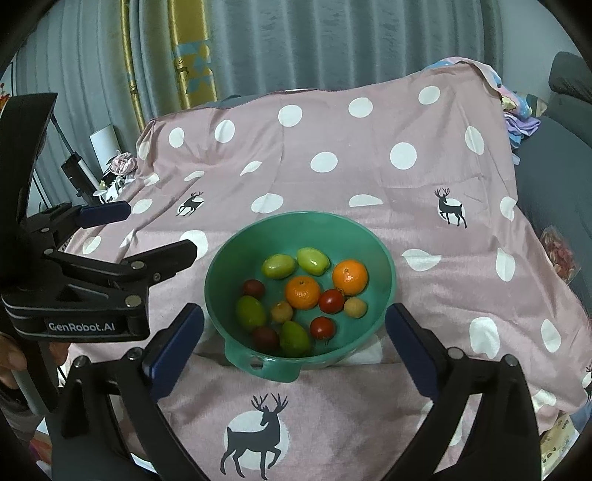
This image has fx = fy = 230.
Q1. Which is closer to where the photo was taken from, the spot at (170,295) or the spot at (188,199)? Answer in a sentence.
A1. For the spot at (170,295) versus the spot at (188,199), closer to the camera is the spot at (170,295).

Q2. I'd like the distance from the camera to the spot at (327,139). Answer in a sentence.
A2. Measured from the camera, the spot at (327,139) is 55.5 centimetres away.

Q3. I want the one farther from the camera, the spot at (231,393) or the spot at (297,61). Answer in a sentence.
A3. Of the spot at (231,393) and the spot at (297,61), the one sitting further away is the spot at (297,61).

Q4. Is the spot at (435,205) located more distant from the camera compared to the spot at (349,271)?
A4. Yes.

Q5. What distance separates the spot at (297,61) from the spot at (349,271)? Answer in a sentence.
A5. In the real scene, the spot at (297,61) and the spot at (349,271) are separated by 97.1 centimetres, point to point.

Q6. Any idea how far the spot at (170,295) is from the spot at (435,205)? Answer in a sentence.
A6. The real-world distance between the spot at (170,295) and the spot at (435,205) is approximately 53.8 centimetres.

